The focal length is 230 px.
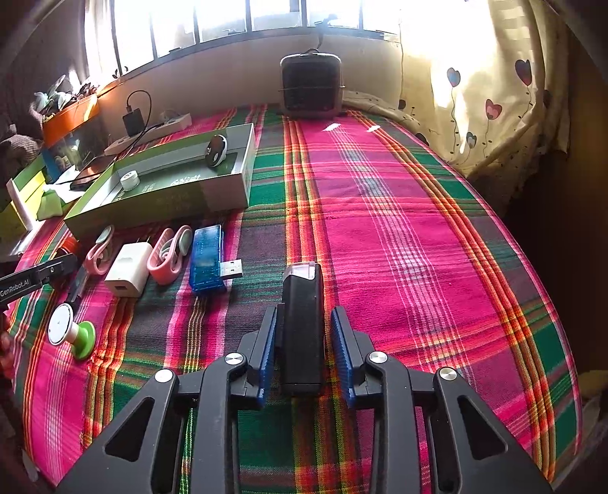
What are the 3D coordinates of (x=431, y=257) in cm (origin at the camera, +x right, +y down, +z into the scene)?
(9.6, 0.2, 15.5)

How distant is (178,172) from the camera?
0.27 metres

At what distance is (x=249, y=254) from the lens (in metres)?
0.17

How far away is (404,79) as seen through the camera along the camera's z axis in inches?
16.20

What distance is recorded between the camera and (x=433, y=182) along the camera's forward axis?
0.741 feet

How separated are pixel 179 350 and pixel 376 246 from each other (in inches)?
5.89

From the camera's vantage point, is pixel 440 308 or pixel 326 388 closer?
pixel 326 388

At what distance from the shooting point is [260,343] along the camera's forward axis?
84mm

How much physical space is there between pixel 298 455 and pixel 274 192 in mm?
207

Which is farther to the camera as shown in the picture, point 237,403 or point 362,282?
point 362,282

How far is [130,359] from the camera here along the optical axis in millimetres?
109

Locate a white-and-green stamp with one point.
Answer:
(72, 333)

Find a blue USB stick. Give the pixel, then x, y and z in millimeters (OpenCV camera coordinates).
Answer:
[207, 258], at (-62, 3, 144)

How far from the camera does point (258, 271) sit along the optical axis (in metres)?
0.15

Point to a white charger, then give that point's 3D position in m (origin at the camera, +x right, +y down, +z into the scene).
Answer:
[127,270], at (-0.126, 0.011, 0.134)

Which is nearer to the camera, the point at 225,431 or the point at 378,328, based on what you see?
the point at 225,431

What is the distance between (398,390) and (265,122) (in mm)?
456

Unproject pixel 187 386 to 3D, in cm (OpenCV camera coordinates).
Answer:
(-3.7, 4.3, 6.1)

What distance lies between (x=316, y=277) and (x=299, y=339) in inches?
1.28

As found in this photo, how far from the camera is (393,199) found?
0.20m
